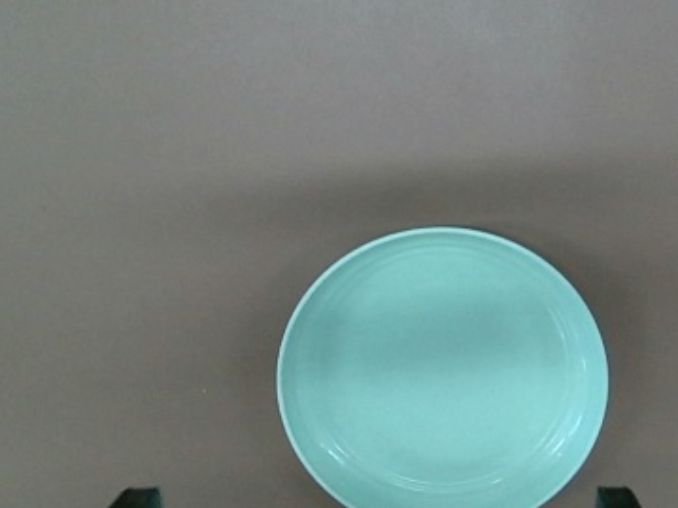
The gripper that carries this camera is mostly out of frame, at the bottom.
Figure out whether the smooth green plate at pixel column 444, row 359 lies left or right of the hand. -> right
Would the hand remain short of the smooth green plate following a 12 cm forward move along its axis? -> yes
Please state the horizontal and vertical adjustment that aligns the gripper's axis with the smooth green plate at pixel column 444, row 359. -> right: 2.1 cm, down: 4.5 cm
